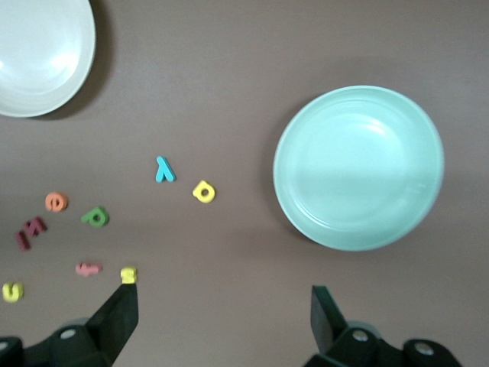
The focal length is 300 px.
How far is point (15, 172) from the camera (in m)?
0.403
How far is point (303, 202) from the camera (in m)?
0.381
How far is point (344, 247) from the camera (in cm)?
37.4
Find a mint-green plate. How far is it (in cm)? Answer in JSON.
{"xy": [359, 162], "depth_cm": 37.0}
